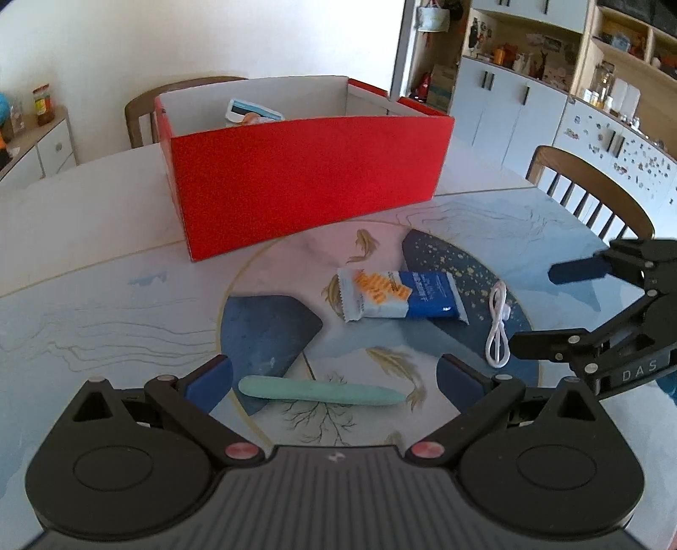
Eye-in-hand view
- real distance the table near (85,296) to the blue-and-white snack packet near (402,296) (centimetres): 25.7
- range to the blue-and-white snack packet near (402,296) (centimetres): 22.1
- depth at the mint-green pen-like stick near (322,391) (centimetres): 17.2
